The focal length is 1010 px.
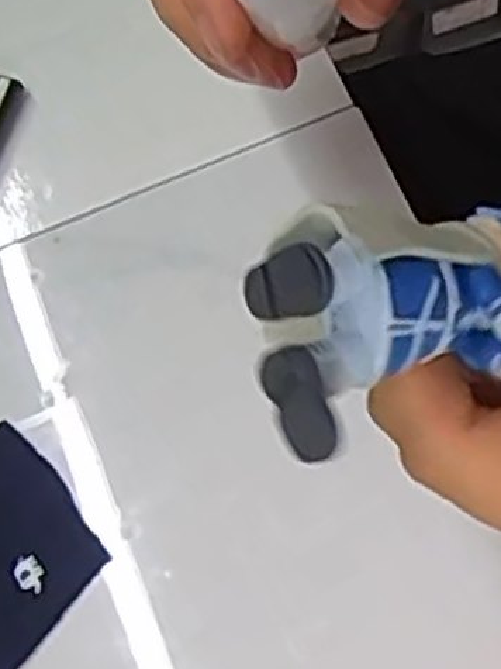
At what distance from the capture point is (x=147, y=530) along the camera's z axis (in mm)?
281

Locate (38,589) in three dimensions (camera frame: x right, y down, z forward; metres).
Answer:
(-0.057, 0.068, 0.277)

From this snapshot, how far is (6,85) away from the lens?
315 millimetres

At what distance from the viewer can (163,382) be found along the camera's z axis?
29.3 centimetres

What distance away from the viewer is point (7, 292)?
307mm

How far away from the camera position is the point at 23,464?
28.9 cm

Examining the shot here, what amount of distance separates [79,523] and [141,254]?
0.08 m

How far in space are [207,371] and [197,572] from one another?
5.6 centimetres

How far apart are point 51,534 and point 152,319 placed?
0.07 meters

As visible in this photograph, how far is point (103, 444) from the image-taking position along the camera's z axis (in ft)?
0.94

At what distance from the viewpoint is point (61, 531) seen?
28.2 cm

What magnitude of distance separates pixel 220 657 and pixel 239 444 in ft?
0.18

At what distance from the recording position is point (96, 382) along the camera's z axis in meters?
0.29

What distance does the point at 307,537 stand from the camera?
28.1 cm

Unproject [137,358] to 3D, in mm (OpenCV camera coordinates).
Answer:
(-33, 7, 294)

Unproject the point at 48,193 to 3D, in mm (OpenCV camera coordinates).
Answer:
(-63, -44, 310)

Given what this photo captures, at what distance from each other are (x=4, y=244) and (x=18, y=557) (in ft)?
0.31

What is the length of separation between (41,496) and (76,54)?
14.4 centimetres
